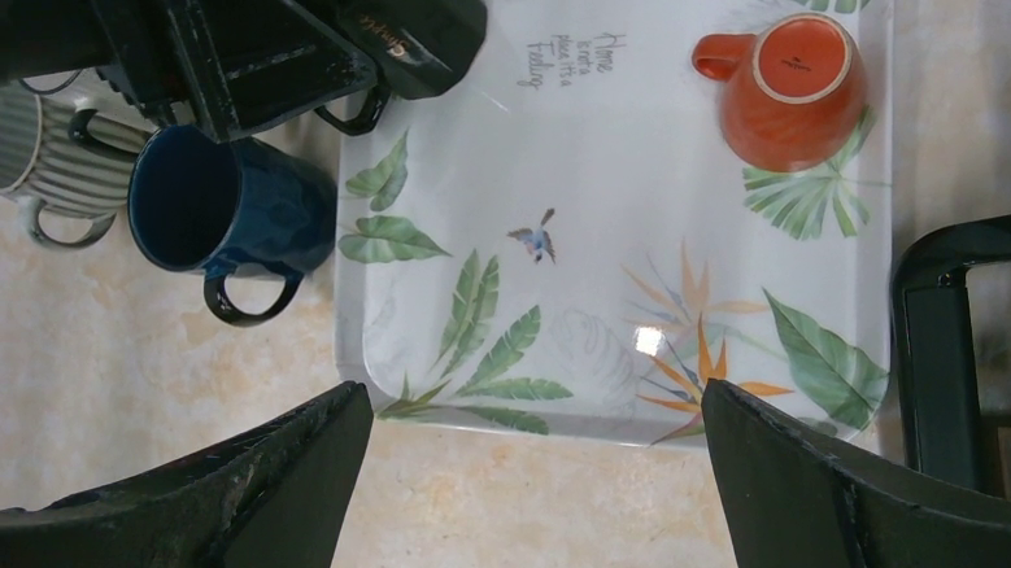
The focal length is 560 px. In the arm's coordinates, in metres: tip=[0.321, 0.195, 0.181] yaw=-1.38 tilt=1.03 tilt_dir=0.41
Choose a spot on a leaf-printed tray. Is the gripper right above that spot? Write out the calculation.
Leaf-printed tray: at (585, 266)
Going straight down, the gripper lands at: (645, 389)
Gap right in the picture ≈ -0.031 m
Gap up in the picture ≈ 0.068 m
Picture right, in the arm's axes = (cos(yaw), sin(yaw)) = (cos(-1.38), sin(-1.38)) = (0.190, -0.982)
Picture up, in the arm's axes = (-sin(yaw), cos(yaw)) = (0.982, 0.190)
Move = gap right × picture right + gap up × picture up = -0.031 × (0.190, -0.982) + 0.068 × (0.982, 0.190) = (0.061, 0.043) m
Target = tip + move = (0.321, 0.195) + (0.061, 0.043) = (0.382, 0.238) m
Distance to move = √(0.061² + 0.043²) = 0.075 m
Lined up (within 0.02 m)? 0.075 ≥ 0.02, so no
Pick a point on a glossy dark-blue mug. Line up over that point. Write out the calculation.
Glossy dark-blue mug: at (253, 184)
Going straight down, the gripper lands at: (645, 389)
Gap right in the picture ≈ -0.199 m
Gap up in the picture ≈ 0.112 m
Picture right, in the arm's axes = (cos(yaw), sin(yaw)) = (cos(-1.38), sin(-1.38)) = (0.190, -0.982)
Picture up, in the arm's axes = (-sin(yaw), cos(yaw)) = (0.982, 0.190)
Move = gap right × picture right + gap up × picture up = -0.199 × (0.190, -0.982) + 0.112 × (0.982, 0.190) = (0.072, 0.217) m
Target = tip + move = (0.321, 0.195) + (0.072, 0.217) = (0.393, 0.412) m
Distance to move = √(0.072² + 0.217²) = 0.229 m
Lined up to begin with (within 0.02 m)? 0.229 ≥ 0.02, so no
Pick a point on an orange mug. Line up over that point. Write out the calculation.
Orange mug: at (792, 74)
Going straight down, the gripper lands at: (645, 389)
Gap right in the picture ≈ 0.076 m
Gap up in the picture ≈ 0.130 m
Picture right, in the arm's axes = (cos(yaw), sin(yaw)) = (cos(-1.38), sin(-1.38)) = (0.190, -0.982)
Picture up, in the arm's axes = (-sin(yaw), cos(yaw)) = (0.982, 0.190)
Move = gap right × picture right + gap up × picture up = 0.076 × (0.190, -0.982) + 0.130 × (0.982, 0.190) = (0.142, -0.050) m
Target = tip + move = (0.321, 0.195) + (0.142, -0.050) = (0.463, 0.145) m
Distance to move = √(0.142² + (-0.050)²) = 0.151 m
Lined up to begin with (within 0.02 m)? 0.151 ≥ 0.02, so no
